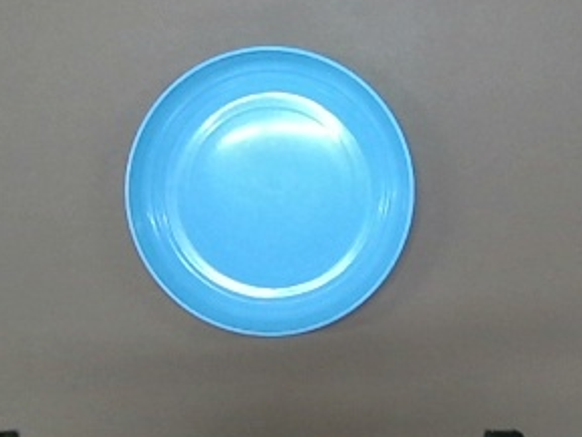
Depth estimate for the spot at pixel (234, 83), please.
544 millimetres.
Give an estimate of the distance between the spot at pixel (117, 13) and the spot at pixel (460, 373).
355 millimetres.
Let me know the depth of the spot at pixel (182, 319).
567 millimetres.
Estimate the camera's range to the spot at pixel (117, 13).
556 millimetres.
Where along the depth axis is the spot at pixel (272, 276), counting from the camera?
553 millimetres.
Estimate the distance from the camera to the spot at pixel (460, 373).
559 millimetres.
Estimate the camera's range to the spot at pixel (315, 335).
563 millimetres.
